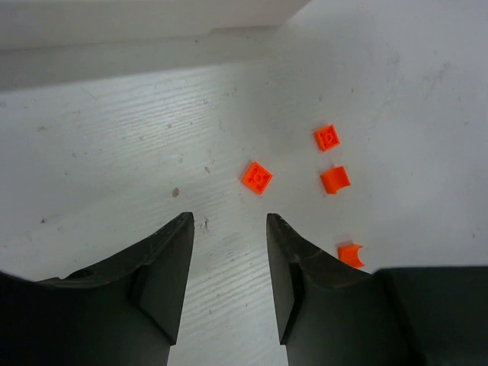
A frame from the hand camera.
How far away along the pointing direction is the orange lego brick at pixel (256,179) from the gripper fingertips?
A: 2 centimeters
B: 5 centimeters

B: 5 centimeters

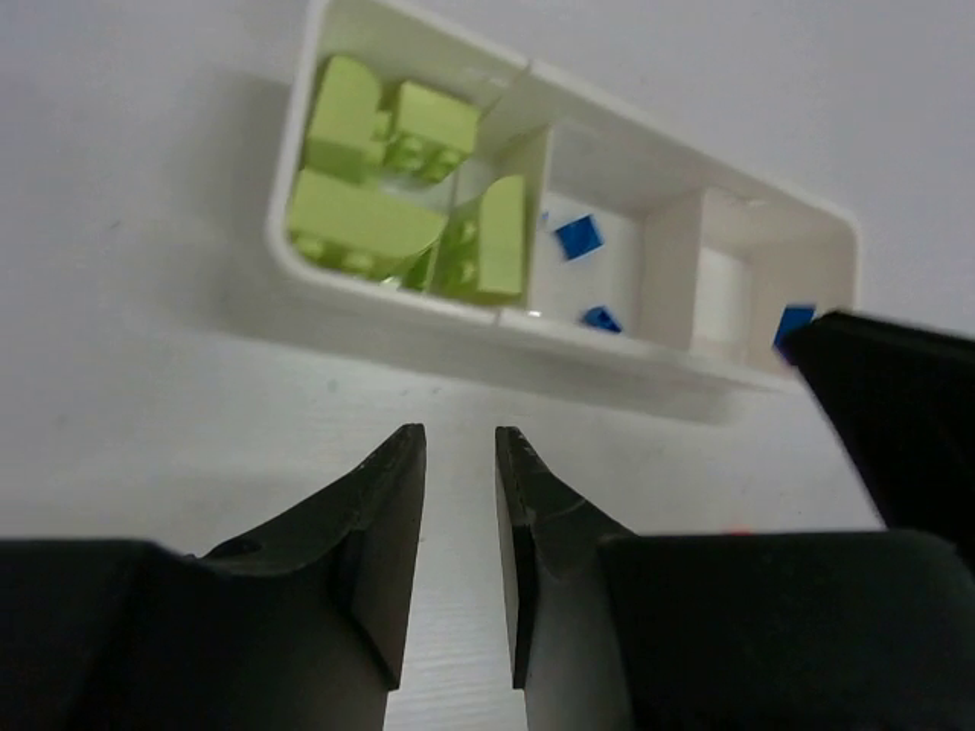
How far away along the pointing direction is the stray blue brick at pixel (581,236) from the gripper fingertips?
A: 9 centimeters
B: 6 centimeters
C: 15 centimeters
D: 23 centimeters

C: 15 centimeters

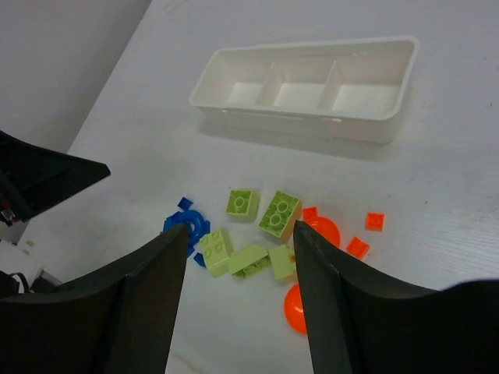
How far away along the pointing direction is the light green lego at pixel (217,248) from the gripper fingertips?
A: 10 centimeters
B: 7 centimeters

A: 10 centimeters

